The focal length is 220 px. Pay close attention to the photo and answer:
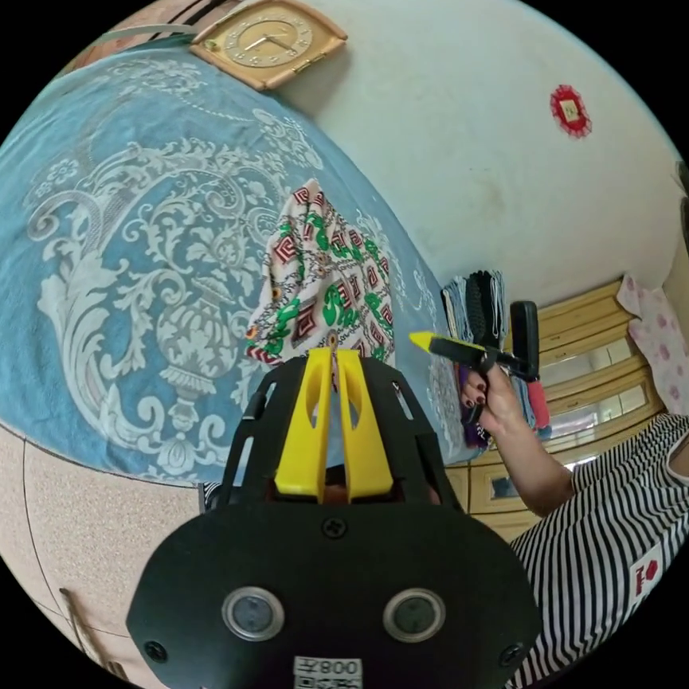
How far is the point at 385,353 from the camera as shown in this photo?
0.431 metres

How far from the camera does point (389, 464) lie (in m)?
0.066

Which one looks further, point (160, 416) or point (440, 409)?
point (440, 409)

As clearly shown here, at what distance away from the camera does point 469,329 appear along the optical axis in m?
1.163

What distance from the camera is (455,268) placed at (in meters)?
1.322

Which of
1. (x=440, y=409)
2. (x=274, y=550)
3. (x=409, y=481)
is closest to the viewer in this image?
(x=274, y=550)

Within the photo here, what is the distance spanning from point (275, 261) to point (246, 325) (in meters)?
0.097

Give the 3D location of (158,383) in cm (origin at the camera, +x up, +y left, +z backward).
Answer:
(-2.7, 14.1, -13.1)

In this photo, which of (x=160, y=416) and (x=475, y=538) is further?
(x=160, y=416)

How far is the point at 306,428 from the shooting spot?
76 millimetres

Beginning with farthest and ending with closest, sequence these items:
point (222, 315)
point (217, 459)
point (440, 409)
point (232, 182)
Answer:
point (440, 409) → point (232, 182) → point (222, 315) → point (217, 459)

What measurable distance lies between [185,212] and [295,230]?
0.162m

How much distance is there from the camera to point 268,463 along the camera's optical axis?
0.207ft

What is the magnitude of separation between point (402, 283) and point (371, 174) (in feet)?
1.832

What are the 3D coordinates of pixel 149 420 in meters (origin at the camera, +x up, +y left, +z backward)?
(-0.053, 0.142, -0.118)

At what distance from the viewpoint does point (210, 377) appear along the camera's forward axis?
16.9cm

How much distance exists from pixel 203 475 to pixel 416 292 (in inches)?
34.15

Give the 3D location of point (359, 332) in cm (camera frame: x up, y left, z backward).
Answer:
(1.9, -2.4, -35.0)

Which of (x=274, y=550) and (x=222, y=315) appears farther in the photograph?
(x=222, y=315)

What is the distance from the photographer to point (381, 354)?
0.419m

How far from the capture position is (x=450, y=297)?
4.205ft

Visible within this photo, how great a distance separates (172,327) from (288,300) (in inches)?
4.91

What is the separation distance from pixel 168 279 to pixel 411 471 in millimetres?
228
